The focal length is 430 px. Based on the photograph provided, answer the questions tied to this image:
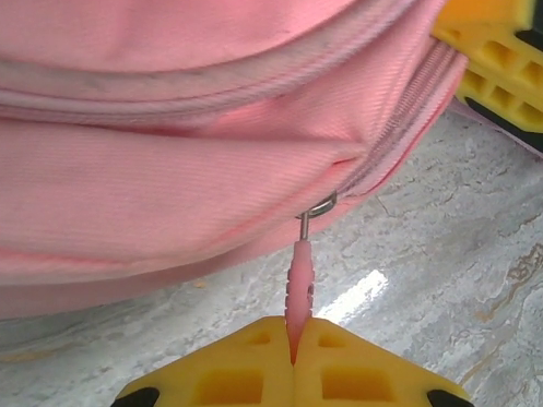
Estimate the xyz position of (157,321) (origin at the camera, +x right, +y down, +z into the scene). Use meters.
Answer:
(-0.039, 0.040, 0.149)

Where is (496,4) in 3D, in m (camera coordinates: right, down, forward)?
(0.066, -0.059, 0.121)

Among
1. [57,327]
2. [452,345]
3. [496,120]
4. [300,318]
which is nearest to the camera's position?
[300,318]

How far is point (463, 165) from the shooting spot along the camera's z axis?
19.2 centimetres

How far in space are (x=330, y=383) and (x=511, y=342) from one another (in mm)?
165

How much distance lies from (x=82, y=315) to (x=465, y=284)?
15.6cm

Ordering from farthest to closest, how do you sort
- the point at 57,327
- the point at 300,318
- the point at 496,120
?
the point at 496,120, the point at 57,327, the point at 300,318

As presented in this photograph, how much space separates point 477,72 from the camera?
14.5 centimetres

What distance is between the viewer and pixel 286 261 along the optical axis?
16.4cm

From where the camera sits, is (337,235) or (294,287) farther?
(337,235)

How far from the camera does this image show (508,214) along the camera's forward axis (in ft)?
0.65

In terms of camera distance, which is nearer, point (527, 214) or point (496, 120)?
point (496, 120)

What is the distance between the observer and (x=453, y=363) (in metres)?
0.19

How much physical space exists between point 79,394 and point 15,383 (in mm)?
19

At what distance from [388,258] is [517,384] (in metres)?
0.09

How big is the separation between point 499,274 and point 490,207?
0.103 feet

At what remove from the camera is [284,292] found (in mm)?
164

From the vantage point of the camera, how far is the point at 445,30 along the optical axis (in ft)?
0.44

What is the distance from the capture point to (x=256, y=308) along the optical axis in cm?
16.0

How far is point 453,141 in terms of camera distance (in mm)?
191

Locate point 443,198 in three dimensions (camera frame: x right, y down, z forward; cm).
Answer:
(7.6, -0.2, 18.8)

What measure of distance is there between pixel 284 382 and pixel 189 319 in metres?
0.09

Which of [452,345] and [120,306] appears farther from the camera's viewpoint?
[452,345]
